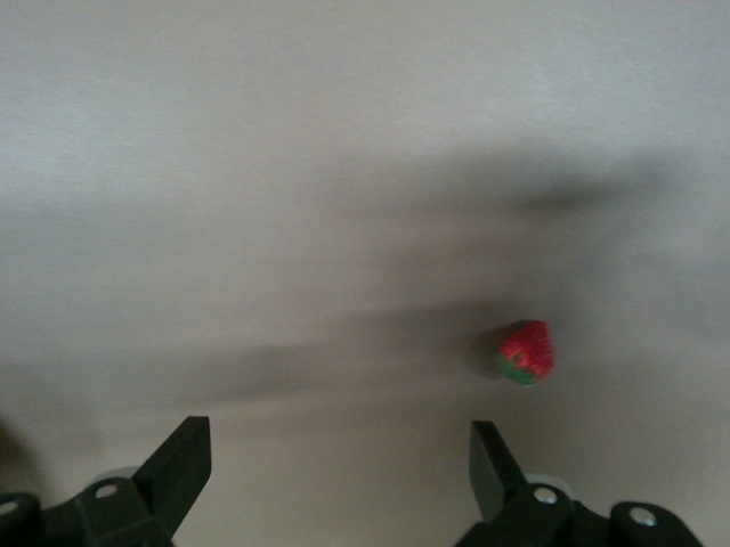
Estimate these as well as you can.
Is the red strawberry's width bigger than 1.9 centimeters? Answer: yes
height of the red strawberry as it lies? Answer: 2.8 centimeters
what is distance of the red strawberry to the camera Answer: 24.3 centimeters
